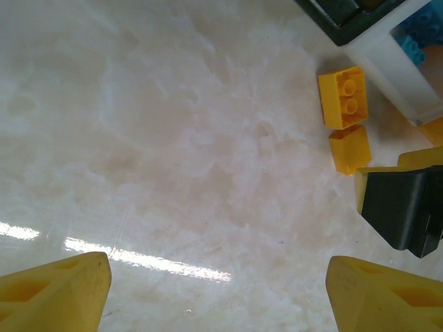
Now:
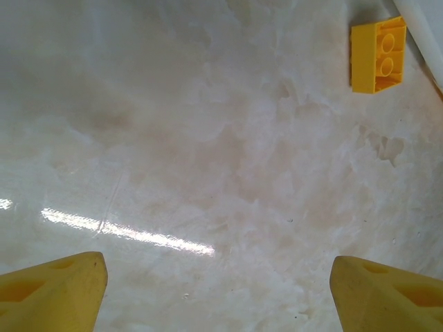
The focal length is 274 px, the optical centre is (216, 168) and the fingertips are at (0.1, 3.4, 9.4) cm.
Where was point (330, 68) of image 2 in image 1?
[304, 109]
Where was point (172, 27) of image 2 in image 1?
[166, 90]
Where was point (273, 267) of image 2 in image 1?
[269, 286]
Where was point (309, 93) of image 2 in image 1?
[286, 131]
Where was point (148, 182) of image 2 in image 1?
[151, 212]
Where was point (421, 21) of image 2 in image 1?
[372, 70]
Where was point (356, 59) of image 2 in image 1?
[325, 101]
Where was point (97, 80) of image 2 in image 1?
[109, 134]
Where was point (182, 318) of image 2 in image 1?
out of view
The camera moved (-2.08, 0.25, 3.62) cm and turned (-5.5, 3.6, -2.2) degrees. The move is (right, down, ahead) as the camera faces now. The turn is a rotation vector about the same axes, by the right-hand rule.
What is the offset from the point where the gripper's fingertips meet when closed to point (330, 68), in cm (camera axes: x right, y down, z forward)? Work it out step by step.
Same point in image 1: (304, 109)
Lens distortion: small
Without the rotation = (304, 109) rotated by (5.5, -3.6, 2.2) degrees = (290, 85)
Parallax in x = 290 - 330 = -40 px
Pixels from centre = 290 - 216 = 74 px
Depth = (focal length · move right - pixels from centre · move ahead) / parallax = (274 · (-2.08) - 74 · 3.62) / (-40) = (-569.92 - 267.88) / (-40) = -837.8 / (-40) = 20.9 cm
Right of the camera = (x - centre x) · depth / focal length = (330 - 216) · 20.9 / 274 = 8.7 cm
Down from the camera = (y - centre y) · depth / focal length = (68 - 168) · 20.9 / 274 = -7.6 cm
From the fingertips = (right, down, depth) - fingertips = (8.7, -7.6, 20.9) - (0.1, 3.4, 9.4) = (8.6, -11.0, 11.5) cm
Between the fingers? no
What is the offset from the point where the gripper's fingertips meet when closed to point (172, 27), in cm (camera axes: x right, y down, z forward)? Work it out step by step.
Same point in image 1: (166, 90)
Lens distortion: small
Without the rotation = (166, 90) rotated by (5.5, -3.6, 2.2) degrees = (150, 57)
Parallax in y = 57 - 27 = 30 px
Pixels from centre = 57 - 168 = -111 px
Depth = (focal length · move down - pixels from centre · move ahead) / parallax = (274 · 0.25 - (-111) · 3.62) / 30 = (68.5 - (-401.82)) / 30 = 470.32 / 30 = 15.7 cm
Right of the camera = (x - centre x) · depth / focal length = (172 - 216) · 15.7 / 274 = -2.5 cm
Down from the camera = (y - centre y) · depth / focal length = (27 - 168) · 15.7 / 274 = -8.1 cm
From the fingertips = (right, down, depth) - fingertips = (-2.5, -8.1, 15.7) - (0.1, 3.4, 9.4) = (-2.6, -11.5, 6.3) cm
Between the fingers? no
